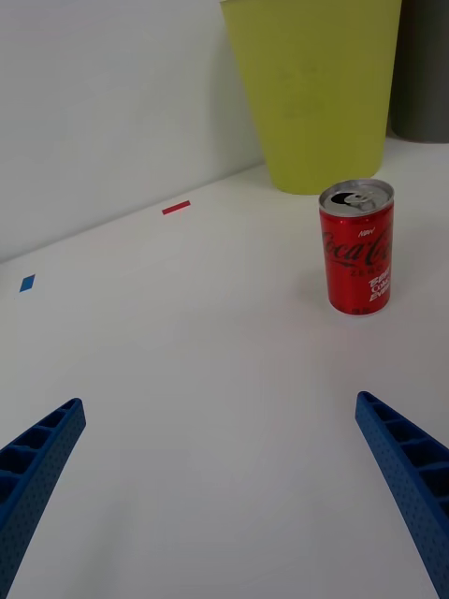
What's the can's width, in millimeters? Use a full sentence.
The can has a width of 49 mm.

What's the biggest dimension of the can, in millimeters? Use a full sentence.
End to end, the can spans about 108 mm.

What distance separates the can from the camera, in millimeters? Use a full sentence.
The camera is separated from the can by 265 mm.

